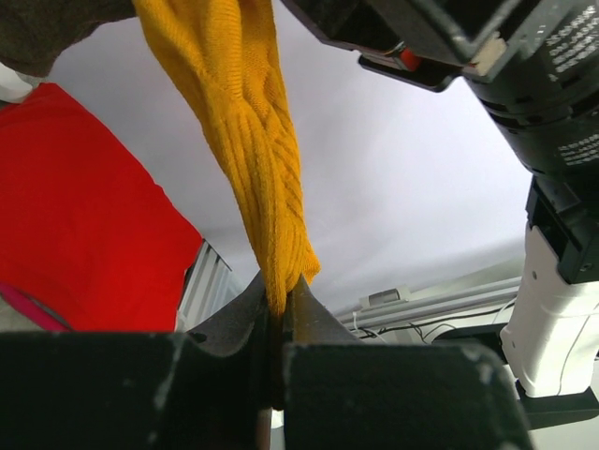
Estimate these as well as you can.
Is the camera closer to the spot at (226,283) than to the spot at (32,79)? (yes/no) no
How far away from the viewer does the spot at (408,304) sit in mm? Roughly 729 mm from the viewpoint.
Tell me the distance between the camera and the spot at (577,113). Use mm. Approximately 140 mm.
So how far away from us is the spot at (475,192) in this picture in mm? Maybe 585 mm.
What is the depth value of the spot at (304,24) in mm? It's 139 mm away.
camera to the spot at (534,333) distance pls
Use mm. It's roughly 284 mm from the lens.
